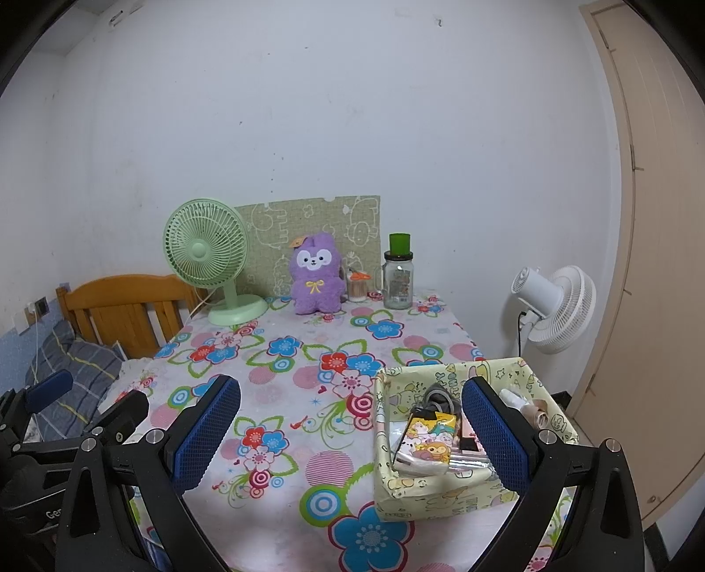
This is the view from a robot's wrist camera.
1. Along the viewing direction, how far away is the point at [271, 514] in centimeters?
21.8 centimetres.
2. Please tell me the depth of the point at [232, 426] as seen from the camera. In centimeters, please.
34.1 centimetres.
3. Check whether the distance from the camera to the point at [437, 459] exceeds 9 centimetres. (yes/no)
Yes.
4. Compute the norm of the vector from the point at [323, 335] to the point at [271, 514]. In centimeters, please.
39.9 centimetres.
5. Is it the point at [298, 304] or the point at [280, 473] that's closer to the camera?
The point at [280, 473].
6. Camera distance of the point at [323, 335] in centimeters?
58.3 centimetres.
